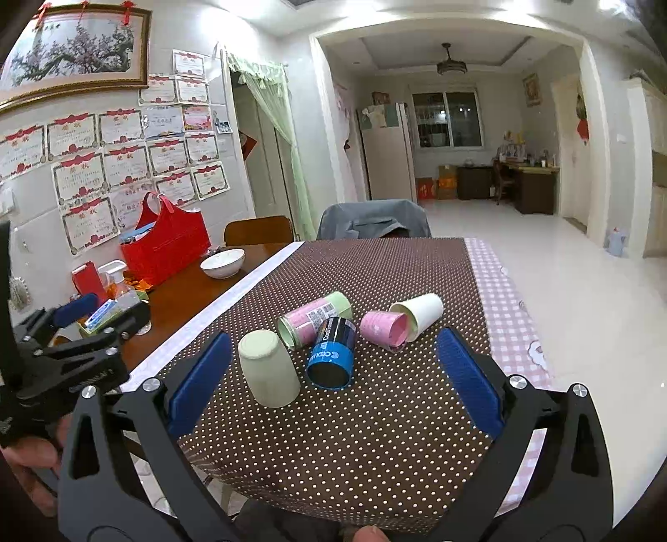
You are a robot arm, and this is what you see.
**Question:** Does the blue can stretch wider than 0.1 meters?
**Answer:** no

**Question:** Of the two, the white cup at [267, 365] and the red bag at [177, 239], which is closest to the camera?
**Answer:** the white cup

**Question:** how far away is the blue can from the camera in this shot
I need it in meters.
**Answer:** 0.340 meters

